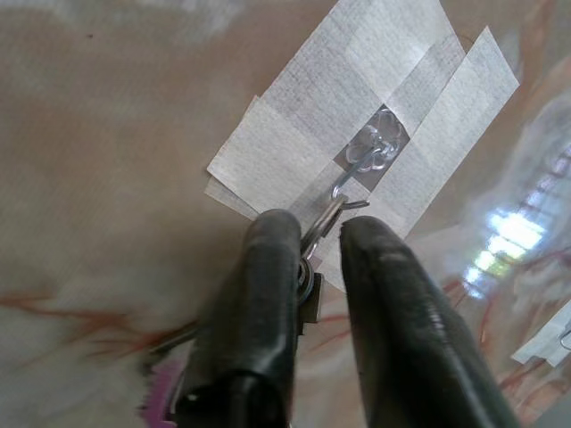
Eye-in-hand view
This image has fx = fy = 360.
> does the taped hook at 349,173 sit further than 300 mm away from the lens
Nope
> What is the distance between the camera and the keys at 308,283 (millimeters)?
The camera is 134 mm from the keys at 308,283.
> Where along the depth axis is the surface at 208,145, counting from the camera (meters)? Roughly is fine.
The surface at 208,145 sits about 0.10 m away.
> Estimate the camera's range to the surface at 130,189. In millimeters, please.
The depth is 94 mm.
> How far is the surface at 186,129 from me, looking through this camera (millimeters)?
Somewhere near 94 mm.
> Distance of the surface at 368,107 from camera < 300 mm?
Yep
